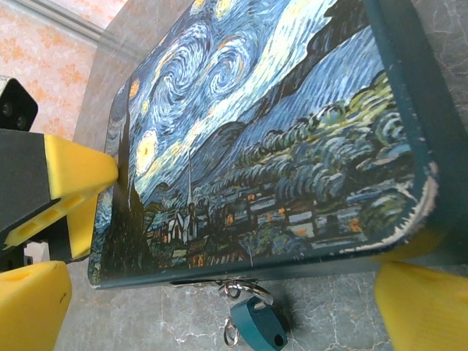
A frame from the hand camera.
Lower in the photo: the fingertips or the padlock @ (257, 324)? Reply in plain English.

The padlock @ (257, 324) is lower in the photo.

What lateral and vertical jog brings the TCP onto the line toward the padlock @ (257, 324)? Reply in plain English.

Adjust 1.6 cm to the right and 5.5 cm down.

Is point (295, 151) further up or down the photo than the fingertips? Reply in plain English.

In the photo, point (295, 151) appears further up.

